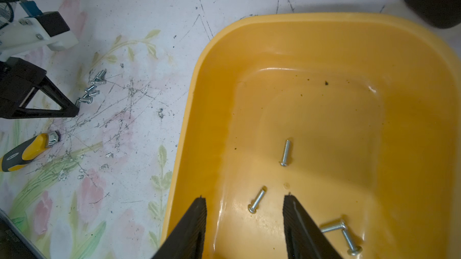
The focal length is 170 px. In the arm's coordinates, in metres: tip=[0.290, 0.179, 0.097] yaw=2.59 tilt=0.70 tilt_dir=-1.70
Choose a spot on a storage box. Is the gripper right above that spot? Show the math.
Storage box: at (371, 37)
Where the gripper would land: (270, 177)
Offset right in the image: about 0.076 m
Offset up in the image: about 0.094 m
Image right, in the arm's axes = (cos(yaw), sin(yaw)) = (cos(2.59), sin(2.59)) = (-0.852, 0.524)
Image up, in the arm's axes = (-sin(yaw), cos(yaw)) = (-0.524, -0.852)
Move = offset right * image right + offset up * image up = 0.076 * (-0.852, 0.524) + 0.094 * (-0.524, -0.852) = (-0.114, -0.040) m
New position = tip + move = (0.290, 0.179) + (-0.114, -0.040) = (0.176, 0.139) m
Length of the move = sqrt((-0.114)^2 + (-0.040)^2) = 0.121 m
Lined up (within 0.02 m)? 0.121 >= 0.02, so no
